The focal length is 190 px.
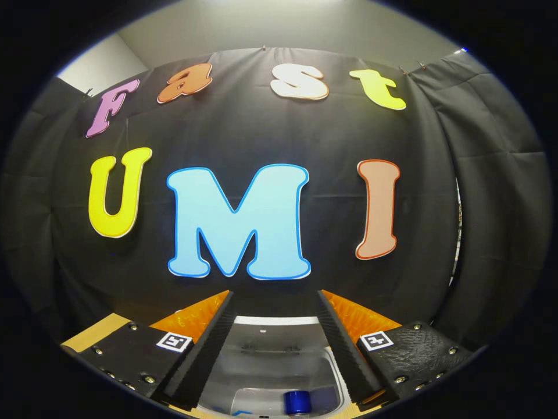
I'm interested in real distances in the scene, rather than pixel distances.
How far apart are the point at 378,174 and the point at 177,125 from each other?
57.0 cm

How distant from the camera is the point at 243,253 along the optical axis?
1.257ft

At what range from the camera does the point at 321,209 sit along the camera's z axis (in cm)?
41.1

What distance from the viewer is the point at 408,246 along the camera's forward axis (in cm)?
46.3

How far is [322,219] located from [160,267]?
1.437 ft

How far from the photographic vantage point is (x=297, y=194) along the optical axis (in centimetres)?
40.2

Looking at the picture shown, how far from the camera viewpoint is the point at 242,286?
1.294 ft

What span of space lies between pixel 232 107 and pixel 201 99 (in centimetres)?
11.6

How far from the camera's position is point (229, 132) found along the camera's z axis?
1.359 ft

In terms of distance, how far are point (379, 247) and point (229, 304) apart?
449 mm

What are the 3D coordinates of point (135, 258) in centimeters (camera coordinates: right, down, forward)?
(-40.3, 15.3, 38.5)

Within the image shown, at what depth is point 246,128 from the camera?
16.42 inches

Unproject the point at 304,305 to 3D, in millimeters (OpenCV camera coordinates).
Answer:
(68, 285, 418)

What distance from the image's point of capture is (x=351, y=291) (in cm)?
44.4

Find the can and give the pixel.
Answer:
[297,401]
